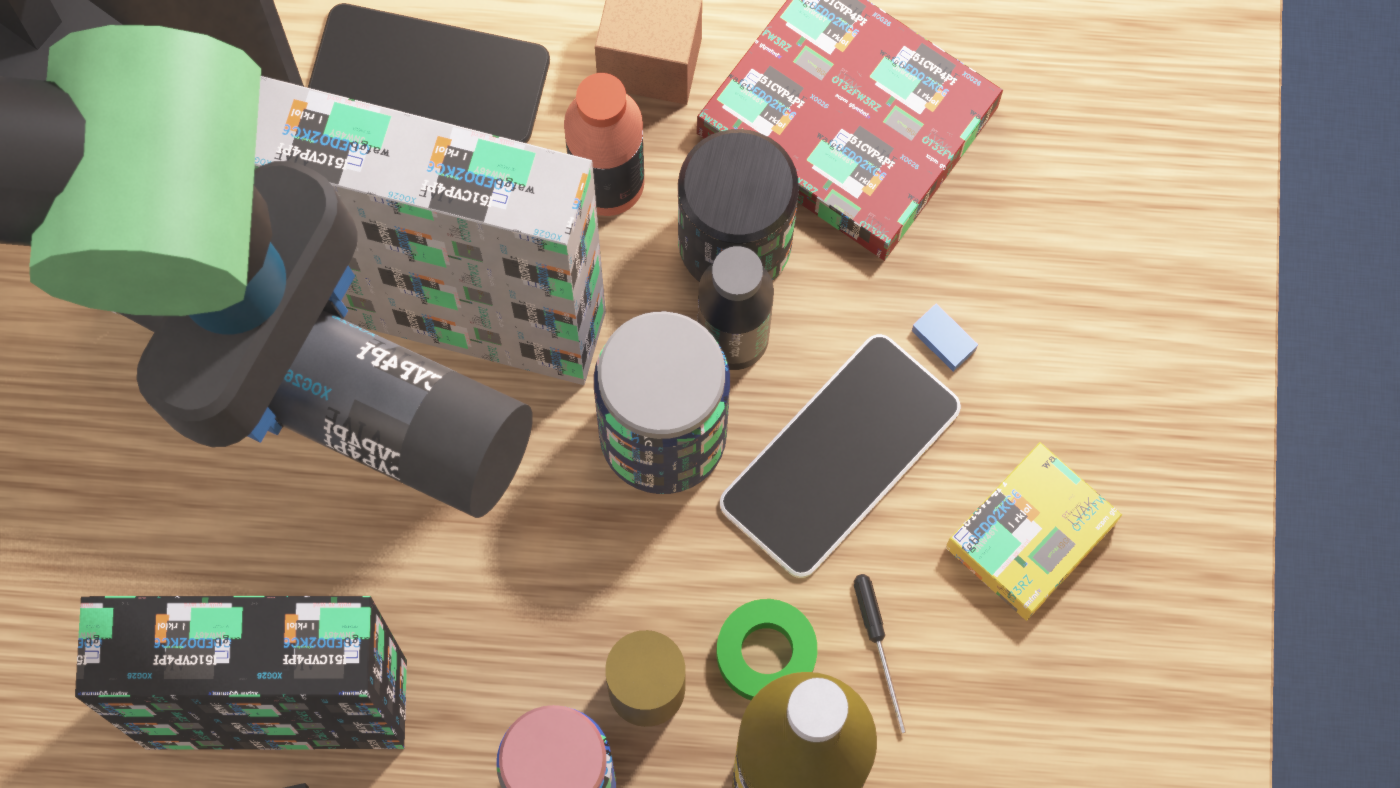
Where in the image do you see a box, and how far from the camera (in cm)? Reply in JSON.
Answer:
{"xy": [453, 229], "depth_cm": 147.5}

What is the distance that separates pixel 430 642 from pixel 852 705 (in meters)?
0.333

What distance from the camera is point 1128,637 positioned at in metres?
1.675

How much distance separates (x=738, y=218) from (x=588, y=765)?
0.348 m

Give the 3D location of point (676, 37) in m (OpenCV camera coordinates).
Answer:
(-0.015, -0.226, 1.706)

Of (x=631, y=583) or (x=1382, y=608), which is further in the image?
(x=1382, y=608)

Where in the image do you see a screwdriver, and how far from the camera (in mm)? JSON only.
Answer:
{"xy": [876, 632], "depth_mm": 1663}

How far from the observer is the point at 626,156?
1.656 m

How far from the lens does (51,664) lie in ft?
5.465

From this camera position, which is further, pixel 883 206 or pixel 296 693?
pixel 883 206

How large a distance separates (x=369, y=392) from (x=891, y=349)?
0.516 meters

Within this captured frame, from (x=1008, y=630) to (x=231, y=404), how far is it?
63.4 centimetres

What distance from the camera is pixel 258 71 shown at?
43.45 inches

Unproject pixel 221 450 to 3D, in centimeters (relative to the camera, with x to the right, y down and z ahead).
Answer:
(-30.3, 3.6, 170.3)

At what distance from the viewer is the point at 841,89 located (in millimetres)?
1737

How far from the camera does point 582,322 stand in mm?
1615

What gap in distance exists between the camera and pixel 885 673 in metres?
1.660

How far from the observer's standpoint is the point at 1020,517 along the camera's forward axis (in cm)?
166.6

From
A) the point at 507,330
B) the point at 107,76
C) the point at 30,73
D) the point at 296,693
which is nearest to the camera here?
the point at 107,76
